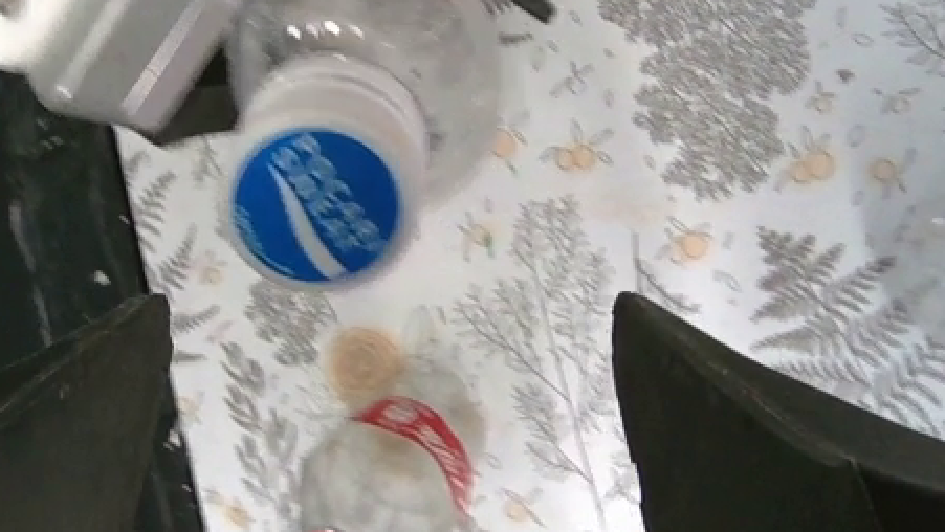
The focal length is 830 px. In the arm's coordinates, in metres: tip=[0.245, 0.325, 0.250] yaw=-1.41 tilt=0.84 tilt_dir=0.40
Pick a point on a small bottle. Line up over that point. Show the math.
Small bottle: pixel (384, 486)
Where the gripper would land: (530, 219)
Offset right in the picture ≈ -0.036 m
Offset up in the picture ≈ -0.085 m
Picture right, in the arm's axes = (cos(yaw), sin(yaw)) = (cos(-1.41), sin(-1.41)) = (0.160, -0.987)
Picture up, in the arm's axes = (-sin(yaw), cos(yaw)) = (0.987, 0.160)
Move = offset right × picture right + offset up × picture up = -0.036 × (0.160, -0.987) + (-0.085) × (0.987, 0.160) = (-0.090, 0.022) m
Target = tip + move = (0.245, 0.325) + (-0.090, 0.022) = (0.155, 0.347) m
Distance to move = √((-0.090)² + 0.022²) = 0.093 m
Lined up before moving (within 0.02 m)? 0.093 ≥ 0.02, so no
